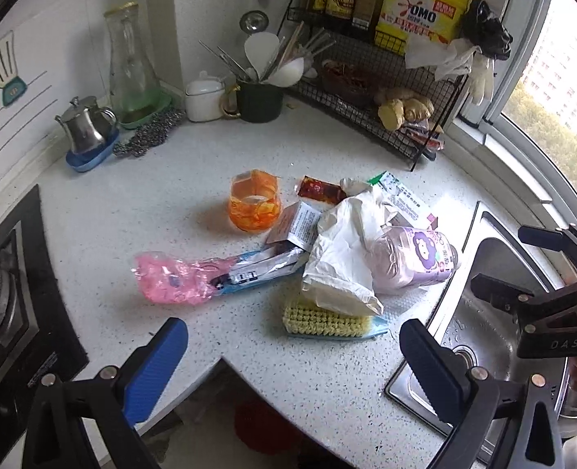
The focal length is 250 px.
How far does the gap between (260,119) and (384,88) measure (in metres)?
0.271

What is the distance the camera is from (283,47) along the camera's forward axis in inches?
14.77

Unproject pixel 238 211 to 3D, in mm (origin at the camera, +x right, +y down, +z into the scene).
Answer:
(-56, -26, 273)

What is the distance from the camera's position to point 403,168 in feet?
1.332

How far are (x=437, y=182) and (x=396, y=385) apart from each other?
0.362m

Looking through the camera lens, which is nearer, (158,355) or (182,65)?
(158,355)

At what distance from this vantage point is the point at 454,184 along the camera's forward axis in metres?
0.408

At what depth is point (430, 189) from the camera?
0.387 meters

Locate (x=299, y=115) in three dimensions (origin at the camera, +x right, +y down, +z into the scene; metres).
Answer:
(0.022, -0.240, 0.462)

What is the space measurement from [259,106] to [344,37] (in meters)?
0.228

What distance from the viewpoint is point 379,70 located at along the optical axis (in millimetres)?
426

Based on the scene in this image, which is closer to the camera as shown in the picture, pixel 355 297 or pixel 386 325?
pixel 355 297

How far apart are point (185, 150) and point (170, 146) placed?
0.116 feet

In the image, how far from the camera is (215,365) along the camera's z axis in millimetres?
224

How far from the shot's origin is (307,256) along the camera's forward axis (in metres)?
0.283

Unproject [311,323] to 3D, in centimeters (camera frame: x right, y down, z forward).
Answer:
(2.3, 8.5, 22.8)

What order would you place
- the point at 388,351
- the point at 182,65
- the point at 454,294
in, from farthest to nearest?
the point at 182,65
the point at 454,294
the point at 388,351

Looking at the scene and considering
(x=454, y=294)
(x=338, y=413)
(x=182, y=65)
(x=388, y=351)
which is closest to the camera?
(x=338, y=413)

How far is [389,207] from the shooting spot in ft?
1.007

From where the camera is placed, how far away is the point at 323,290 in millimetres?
222

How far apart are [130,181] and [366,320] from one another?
1.274 feet

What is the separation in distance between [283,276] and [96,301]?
0.786ft

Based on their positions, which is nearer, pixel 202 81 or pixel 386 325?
pixel 386 325
